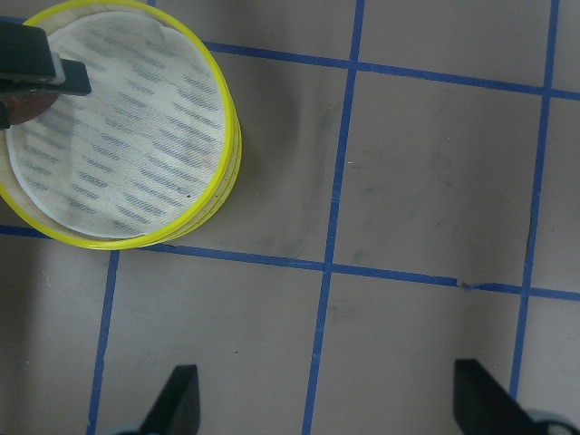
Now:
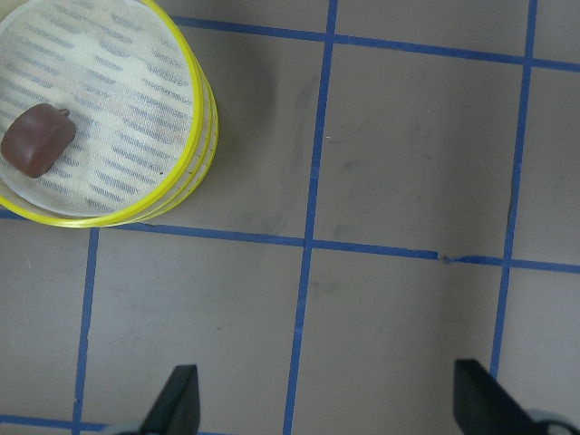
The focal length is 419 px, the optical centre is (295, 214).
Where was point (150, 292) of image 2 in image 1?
[169, 313]
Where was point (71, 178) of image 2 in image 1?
[98, 200]
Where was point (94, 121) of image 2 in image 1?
[124, 144]
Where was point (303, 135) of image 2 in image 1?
[325, 160]
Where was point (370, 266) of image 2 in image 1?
[389, 292]
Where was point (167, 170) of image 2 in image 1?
[194, 193]
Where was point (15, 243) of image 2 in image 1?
[35, 261]
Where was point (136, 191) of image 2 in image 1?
[163, 214]
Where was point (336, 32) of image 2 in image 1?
[360, 59]
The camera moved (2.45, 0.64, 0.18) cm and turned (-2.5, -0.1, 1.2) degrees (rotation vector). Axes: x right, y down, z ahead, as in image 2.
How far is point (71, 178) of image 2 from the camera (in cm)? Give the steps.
Match in image 1: (98, 200)
Lens distortion: small
With the camera's turn undone = (98, 200) rotated by (2.5, 0.1, -1.2) degrees = (98, 186)
Parallax in x = 98 - 71 = 27 px
Pixels from centre = 98 - 295 = -197 px
Depth = (focal length * move right - pixels from centre * move ahead) / parallax = (419 * 2.45 - (-197) * 0.18) / 27 = (1026.55 - (-35.46)) / 27 = 1062.01 / 27 = 39.3 cm
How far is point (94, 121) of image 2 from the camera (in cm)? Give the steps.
Match in image 1: (124, 144)
Lens distortion: small
With the camera's turn undone = (124, 144) rotated by (2.5, 0.1, -1.2) degrees = (122, 129)
Parallax in x = 122 - 94 = 28 px
Pixels from centre = 122 - 295 = -173 px
Depth = (focal length * move right - pixels from centre * move ahead) / parallax = (419 * 2.45 - (-173) * 0.18) / 28 = (1026.55 - (-31.14)) / 28 = 1057.69 / 28 = 37.8 cm
